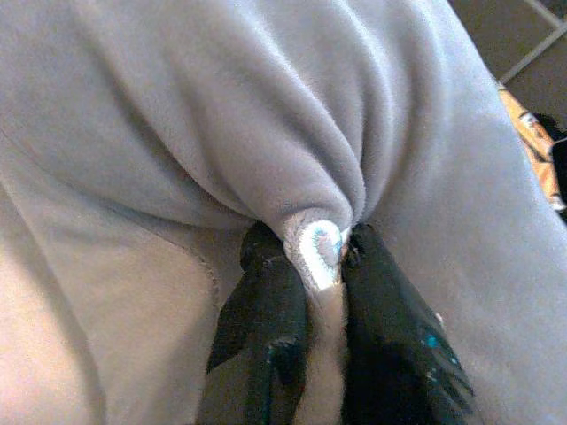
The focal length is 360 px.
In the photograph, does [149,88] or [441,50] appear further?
[441,50]

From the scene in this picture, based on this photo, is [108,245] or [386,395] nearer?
[386,395]

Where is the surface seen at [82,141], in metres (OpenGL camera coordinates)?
(-0.045, 0.016, -0.080)

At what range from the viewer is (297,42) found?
0.07 metres

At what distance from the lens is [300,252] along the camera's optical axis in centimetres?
7.3

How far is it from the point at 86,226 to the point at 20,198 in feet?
0.06

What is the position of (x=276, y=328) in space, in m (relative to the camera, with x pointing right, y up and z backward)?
(-0.002, -0.019, -0.061)

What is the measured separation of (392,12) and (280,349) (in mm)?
79

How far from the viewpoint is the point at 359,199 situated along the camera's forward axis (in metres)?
0.09

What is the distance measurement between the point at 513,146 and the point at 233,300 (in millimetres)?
88

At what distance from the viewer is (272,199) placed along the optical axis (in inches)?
3.05

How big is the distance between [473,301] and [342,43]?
0.07 meters

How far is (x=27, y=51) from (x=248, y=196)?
5.2cm

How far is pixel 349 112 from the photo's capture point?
8.4 cm

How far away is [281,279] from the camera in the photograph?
0.07 m

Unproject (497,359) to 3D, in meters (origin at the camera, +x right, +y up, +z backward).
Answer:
(0.048, -0.033, -0.083)

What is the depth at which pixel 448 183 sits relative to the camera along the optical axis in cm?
9.7

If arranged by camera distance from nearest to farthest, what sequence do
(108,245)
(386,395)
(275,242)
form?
(386,395), (275,242), (108,245)

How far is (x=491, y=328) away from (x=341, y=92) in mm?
66

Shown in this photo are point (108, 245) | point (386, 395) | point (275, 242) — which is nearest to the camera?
point (386, 395)

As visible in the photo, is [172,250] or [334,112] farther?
[172,250]

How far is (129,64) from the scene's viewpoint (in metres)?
0.07

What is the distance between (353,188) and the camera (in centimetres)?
8.4
